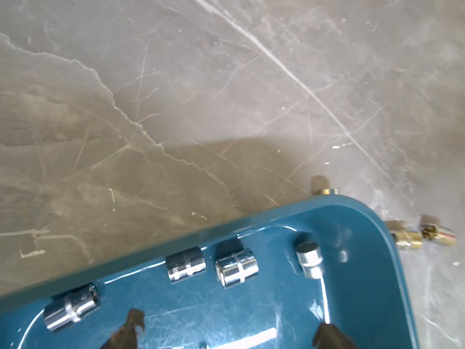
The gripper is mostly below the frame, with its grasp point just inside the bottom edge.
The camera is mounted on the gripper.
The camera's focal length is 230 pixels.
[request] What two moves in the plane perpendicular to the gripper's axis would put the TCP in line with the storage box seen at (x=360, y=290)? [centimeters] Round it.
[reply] Move the gripper 10 centimeters right and 4 centimeters down.
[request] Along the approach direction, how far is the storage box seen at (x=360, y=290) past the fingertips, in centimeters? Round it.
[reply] 6 centimeters in the pointing direction.
